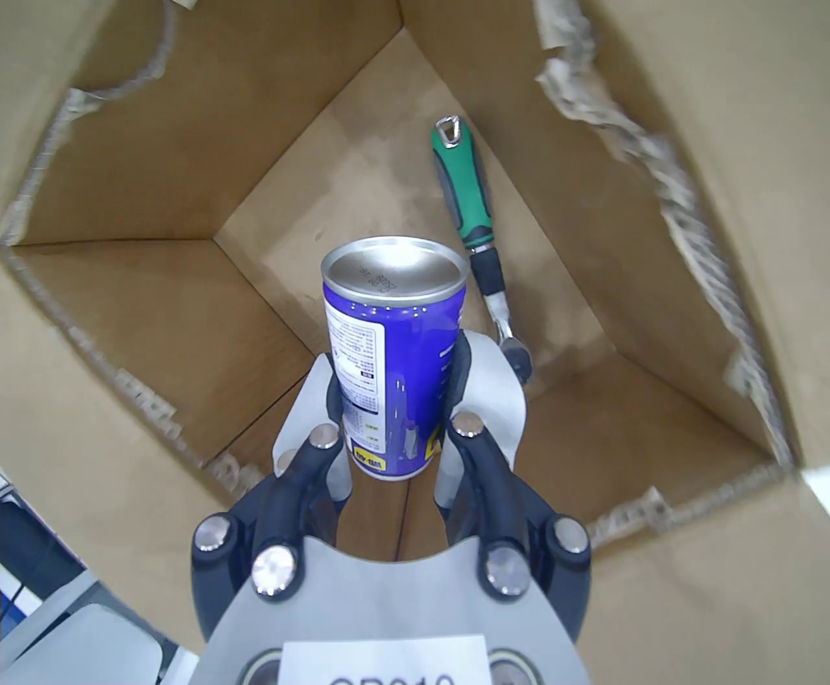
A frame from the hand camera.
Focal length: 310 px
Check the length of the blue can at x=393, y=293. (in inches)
3.5 in
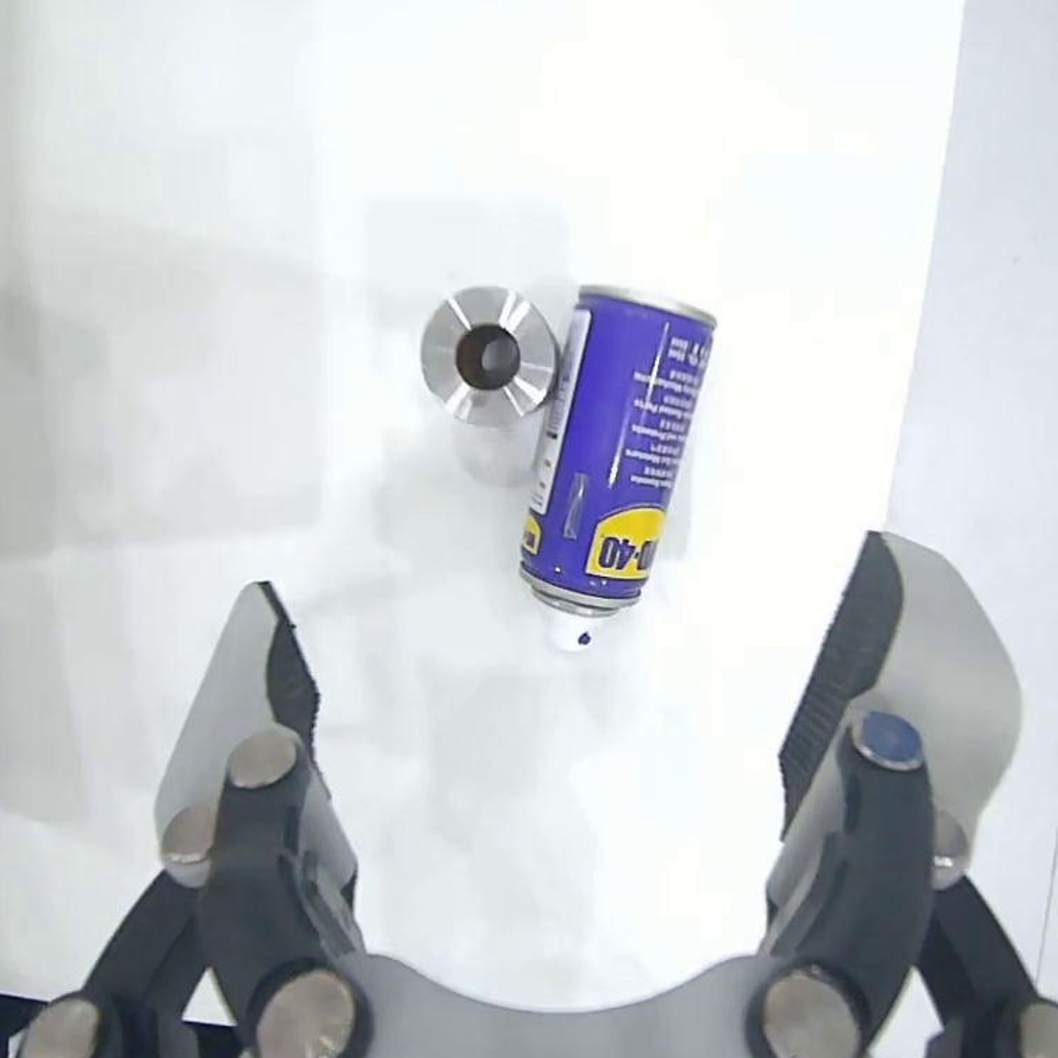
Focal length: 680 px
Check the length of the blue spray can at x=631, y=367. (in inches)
4.7 in
